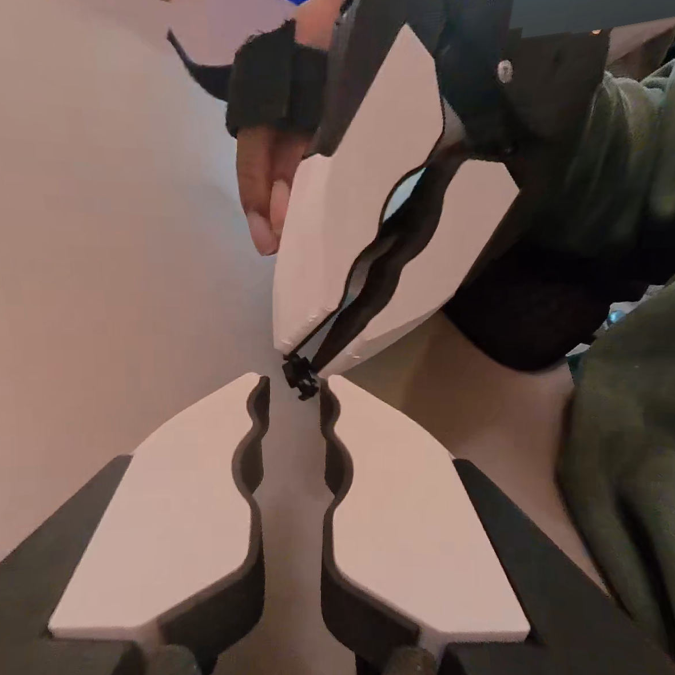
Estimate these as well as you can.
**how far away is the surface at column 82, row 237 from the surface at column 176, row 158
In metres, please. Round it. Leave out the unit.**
0.09

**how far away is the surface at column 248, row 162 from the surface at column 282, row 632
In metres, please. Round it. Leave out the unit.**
0.16

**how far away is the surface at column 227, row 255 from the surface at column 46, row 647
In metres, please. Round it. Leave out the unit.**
0.22

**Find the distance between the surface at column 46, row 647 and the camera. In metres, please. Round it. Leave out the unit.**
0.05

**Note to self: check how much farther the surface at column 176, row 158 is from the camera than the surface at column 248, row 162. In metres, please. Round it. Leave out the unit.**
0.12

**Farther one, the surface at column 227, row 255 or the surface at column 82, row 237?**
surface at column 227, row 255

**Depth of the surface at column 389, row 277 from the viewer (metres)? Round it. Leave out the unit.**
0.16

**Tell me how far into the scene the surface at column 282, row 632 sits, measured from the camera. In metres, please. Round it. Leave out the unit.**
0.14

